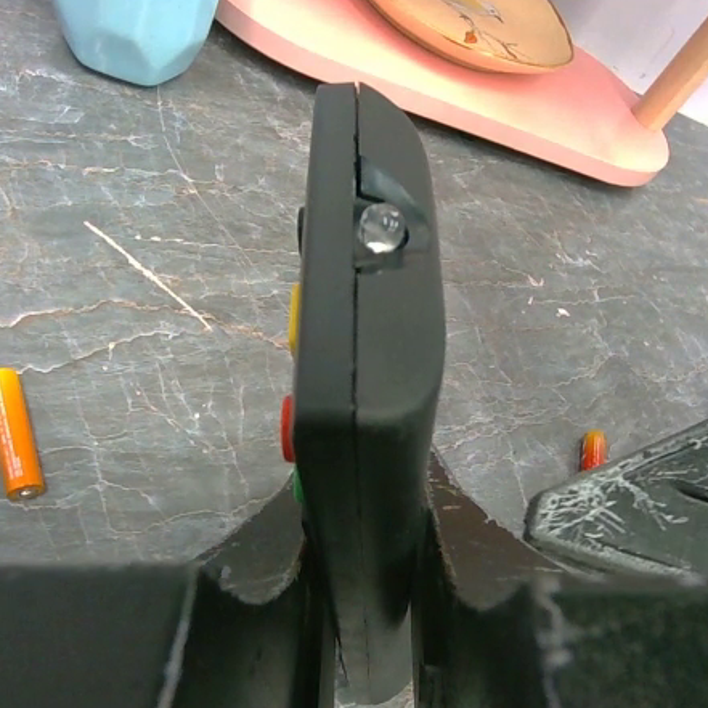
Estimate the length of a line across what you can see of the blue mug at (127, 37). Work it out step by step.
Real size ≈ 6.4 cm
Edge pixels: (66, 37), (206, 37)
Apparent size = 206 − 66 = 140 px
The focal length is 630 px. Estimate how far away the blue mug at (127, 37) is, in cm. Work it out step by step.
Depth = focal length × real size / apparent size = 630 × 6.4 / 140 = 28.8 cm
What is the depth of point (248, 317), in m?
0.267
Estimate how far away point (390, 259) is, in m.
0.068
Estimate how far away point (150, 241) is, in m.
0.267
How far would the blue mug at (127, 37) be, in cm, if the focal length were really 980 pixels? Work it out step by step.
Depth = focal length × real size / apparent size = 980 × 6.4 / 140 = 44.8 cm
